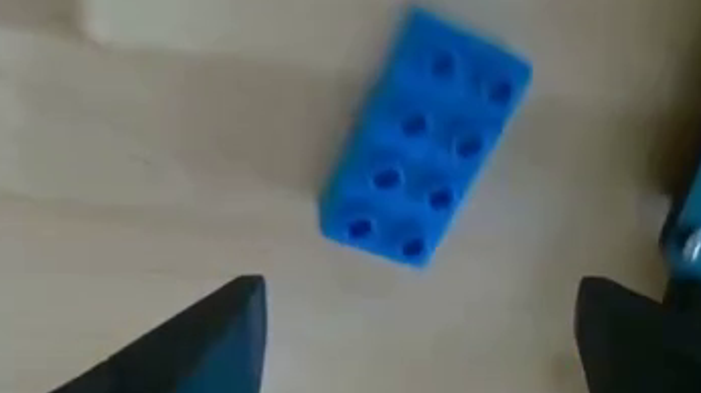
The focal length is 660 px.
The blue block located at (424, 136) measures four centimetres across.
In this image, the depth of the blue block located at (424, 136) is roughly eighteen centimetres.
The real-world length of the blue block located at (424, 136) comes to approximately seven centimetres.
